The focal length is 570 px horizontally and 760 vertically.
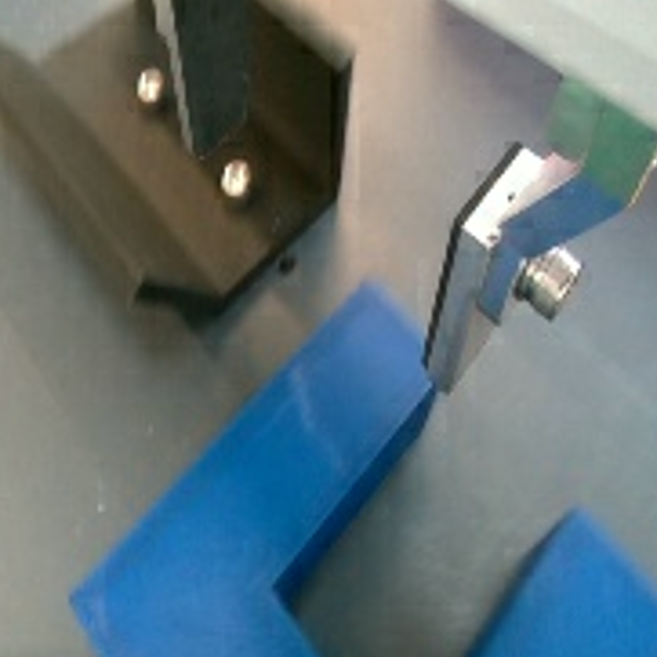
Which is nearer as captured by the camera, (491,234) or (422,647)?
(491,234)

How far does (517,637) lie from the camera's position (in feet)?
0.42

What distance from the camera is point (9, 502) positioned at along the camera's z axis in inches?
6.23

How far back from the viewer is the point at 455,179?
224 millimetres

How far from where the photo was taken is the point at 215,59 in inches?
6.10

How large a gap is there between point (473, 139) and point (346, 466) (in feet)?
0.45

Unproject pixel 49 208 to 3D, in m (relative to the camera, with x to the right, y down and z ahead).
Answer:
(-0.104, -0.033, 0.203)

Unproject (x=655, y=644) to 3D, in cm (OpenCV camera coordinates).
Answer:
(7.2, 5.3, 12.9)

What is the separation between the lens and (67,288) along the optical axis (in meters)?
0.19

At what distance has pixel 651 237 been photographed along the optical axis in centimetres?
21.9

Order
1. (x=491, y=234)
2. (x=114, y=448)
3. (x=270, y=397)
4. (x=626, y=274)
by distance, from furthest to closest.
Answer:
(x=626, y=274) > (x=114, y=448) > (x=270, y=397) > (x=491, y=234)

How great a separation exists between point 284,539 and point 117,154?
13.4 cm

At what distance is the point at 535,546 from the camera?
0.17 m

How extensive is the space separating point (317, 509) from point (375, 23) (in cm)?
18.7

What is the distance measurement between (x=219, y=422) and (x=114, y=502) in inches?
1.40

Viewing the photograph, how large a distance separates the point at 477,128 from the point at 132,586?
186mm

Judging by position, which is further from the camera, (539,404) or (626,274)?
(626,274)

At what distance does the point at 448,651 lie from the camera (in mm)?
153

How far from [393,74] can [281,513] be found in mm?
166

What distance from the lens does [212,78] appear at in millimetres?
158

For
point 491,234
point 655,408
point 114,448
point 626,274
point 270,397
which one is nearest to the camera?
point 491,234

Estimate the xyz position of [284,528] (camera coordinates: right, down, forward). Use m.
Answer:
(-0.010, 0.035, 0.132)
